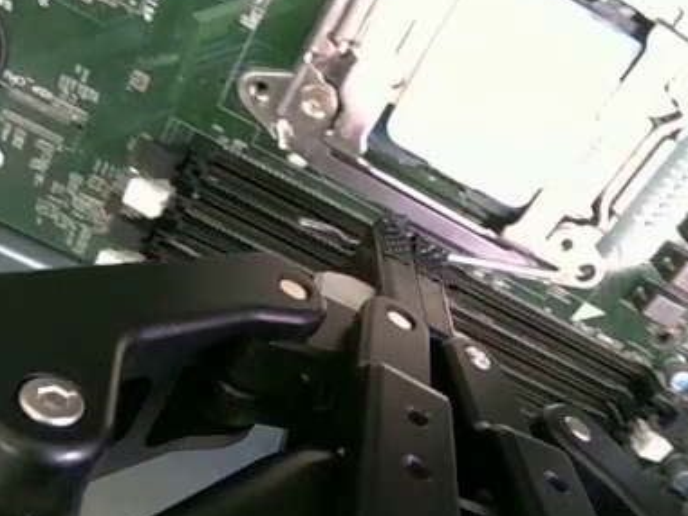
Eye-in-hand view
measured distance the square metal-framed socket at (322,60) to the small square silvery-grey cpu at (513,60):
4.1 cm
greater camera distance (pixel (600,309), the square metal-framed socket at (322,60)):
pixel (600,309)
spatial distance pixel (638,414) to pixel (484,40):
11.0 cm
